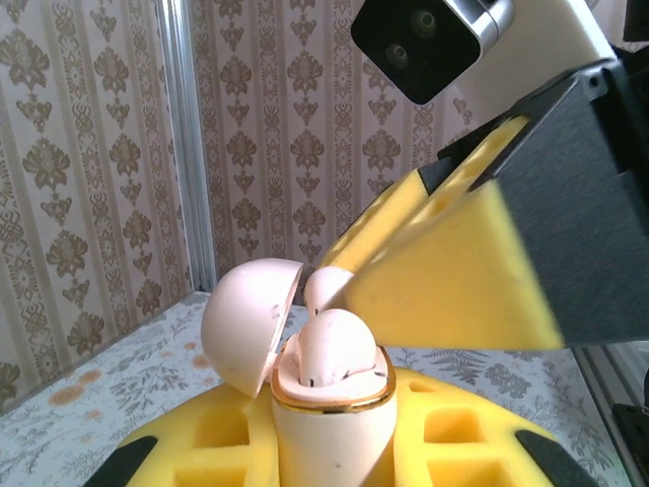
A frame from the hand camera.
Pixel (x=355, y=417) from pixel (x=40, y=279), distance?
A) 325 mm
B) 2573 mm
C) 1291 mm
D) 648 mm
D
Check which of pixel (x=355, y=417) and pixel (x=535, y=420) is farther from the camera.
A) pixel (x=535, y=420)
B) pixel (x=355, y=417)
A
From where this photo was taken, how far away is pixel (x=95, y=118)?
A) 386 mm
B) 238 mm
C) 147 mm
D) 624 mm
D
From the camera's viewpoint, is the charging case at pixel (x=330, y=431) closer in than pixel (x=40, y=279)?
A) Yes
B) No
A
How far apart are the charging case at pixel (x=330, y=431) and pixel (x=582, y=290) in real space, point to point?
A) 82 mm
B) 37 mm
C) 55 mm
D) 121 mm
C
Who's farther from the camera here, pixel (x=582, y=290) or pixel (x=210, y=36)?
A) pixel (x=210, y=36)
B) pixel (x=582, y=290)
A
Q: distance between pixel (x=501, y=184) and pixel (x=95, y=118)?
A) 381 mm
B) 708 mm
B
Pixel (x=501, y=184) is how far from the camera?
A) 73 mm
B) 135 mm
A
